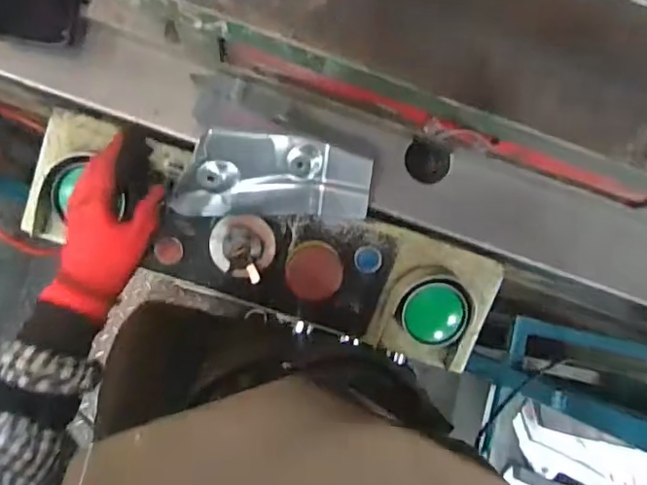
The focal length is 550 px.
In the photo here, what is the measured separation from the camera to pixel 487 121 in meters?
0.455

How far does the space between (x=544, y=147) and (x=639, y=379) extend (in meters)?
0.647

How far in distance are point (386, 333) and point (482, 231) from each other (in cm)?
15.5

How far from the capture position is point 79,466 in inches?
11.06

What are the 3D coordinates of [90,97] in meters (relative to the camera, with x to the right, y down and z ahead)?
(-0.238, -0.148, 0.560)

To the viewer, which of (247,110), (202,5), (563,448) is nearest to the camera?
(202,5)

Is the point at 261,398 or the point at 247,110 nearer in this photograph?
the point at 261,398

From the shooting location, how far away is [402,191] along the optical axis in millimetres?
587

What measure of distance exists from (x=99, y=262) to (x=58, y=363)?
0.272 feet

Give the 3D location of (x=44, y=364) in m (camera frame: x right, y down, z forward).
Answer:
(-0.198, 0.087, 0.389)

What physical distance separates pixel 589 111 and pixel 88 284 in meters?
0.428

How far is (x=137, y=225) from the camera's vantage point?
1.442 ft

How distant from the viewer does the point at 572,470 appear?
97.7cm

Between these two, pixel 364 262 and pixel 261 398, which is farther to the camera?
pixel 364 262

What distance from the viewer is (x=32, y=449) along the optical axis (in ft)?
1.241

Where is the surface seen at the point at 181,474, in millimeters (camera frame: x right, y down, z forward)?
(-71, 116, 275)

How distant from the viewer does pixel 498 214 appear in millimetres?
610

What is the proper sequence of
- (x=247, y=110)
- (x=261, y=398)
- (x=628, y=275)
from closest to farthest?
(x=261, y=398) < (x=247, y=110) < (x=628, y=275)

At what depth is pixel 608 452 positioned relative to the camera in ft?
3.154

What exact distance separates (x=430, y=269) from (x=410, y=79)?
0.724ft

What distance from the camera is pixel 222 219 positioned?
1.876 feet

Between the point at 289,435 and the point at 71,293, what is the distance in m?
0.245

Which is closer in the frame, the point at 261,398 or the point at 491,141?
the point at 261,398
